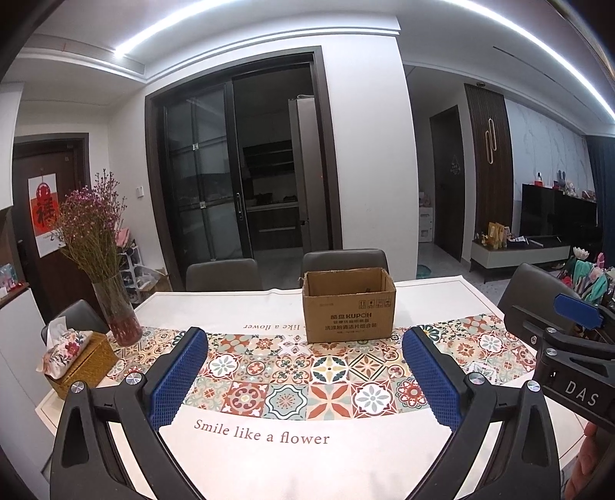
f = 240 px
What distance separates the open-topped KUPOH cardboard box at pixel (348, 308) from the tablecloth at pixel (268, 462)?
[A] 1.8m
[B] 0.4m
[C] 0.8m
[B]
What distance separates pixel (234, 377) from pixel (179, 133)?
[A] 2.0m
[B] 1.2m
[A]
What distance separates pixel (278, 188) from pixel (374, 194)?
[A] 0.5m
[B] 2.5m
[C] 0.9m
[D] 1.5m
[B]
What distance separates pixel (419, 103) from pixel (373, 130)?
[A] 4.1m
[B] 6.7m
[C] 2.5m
[C]
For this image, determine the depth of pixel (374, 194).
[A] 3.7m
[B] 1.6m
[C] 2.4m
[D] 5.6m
[B]
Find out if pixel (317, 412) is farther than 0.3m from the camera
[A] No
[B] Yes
[B]
